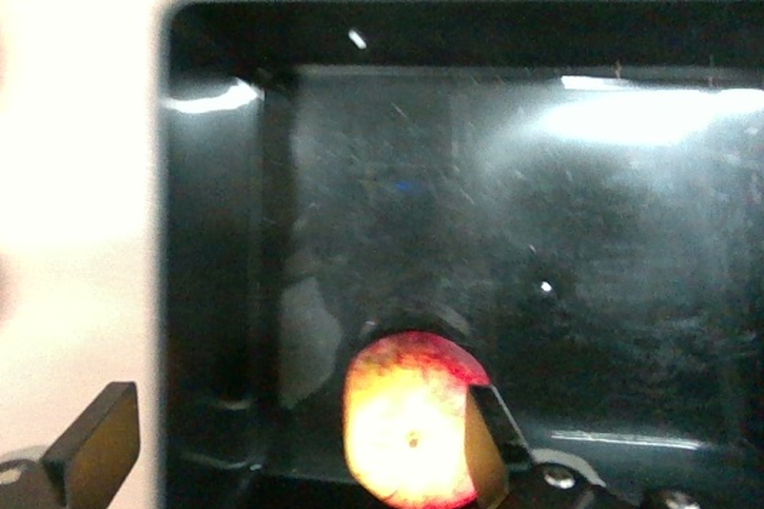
The TCP, moving up or down in the tool frame to center on the apple at (409, 422), needs to go 31 mm down.
The remaining forward travel before the fingers are even with the apple at (409, 422) is 58 mm.
To bring the tool in line with the apple at (409, 422), nudge it right.
